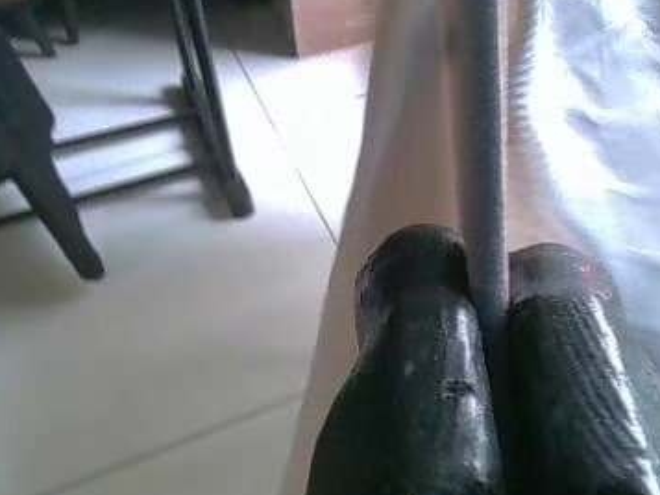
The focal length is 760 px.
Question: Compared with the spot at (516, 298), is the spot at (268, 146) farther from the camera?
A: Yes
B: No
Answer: A

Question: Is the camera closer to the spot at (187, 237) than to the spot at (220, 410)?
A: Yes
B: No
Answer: B

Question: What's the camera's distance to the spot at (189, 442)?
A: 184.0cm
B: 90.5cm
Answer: B

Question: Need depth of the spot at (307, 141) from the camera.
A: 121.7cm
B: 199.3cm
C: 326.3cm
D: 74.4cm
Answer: A

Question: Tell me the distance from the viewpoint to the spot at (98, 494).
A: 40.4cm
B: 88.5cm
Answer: B

